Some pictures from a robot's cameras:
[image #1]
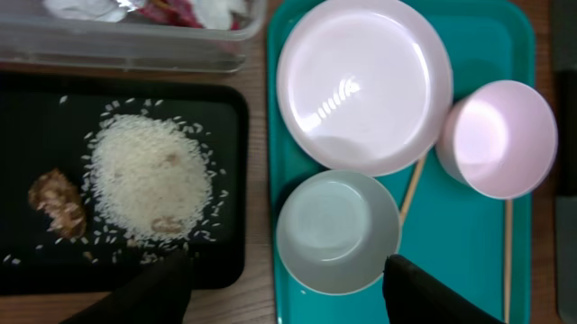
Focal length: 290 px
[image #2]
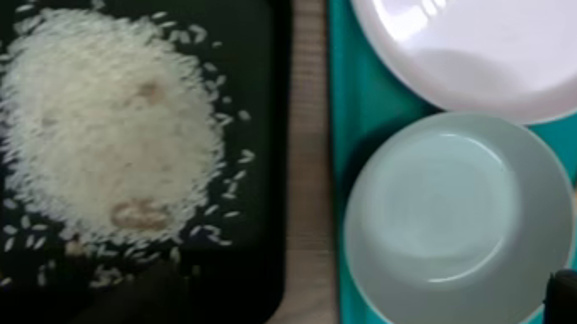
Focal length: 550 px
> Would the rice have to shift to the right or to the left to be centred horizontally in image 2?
right
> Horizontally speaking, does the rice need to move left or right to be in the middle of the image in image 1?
right
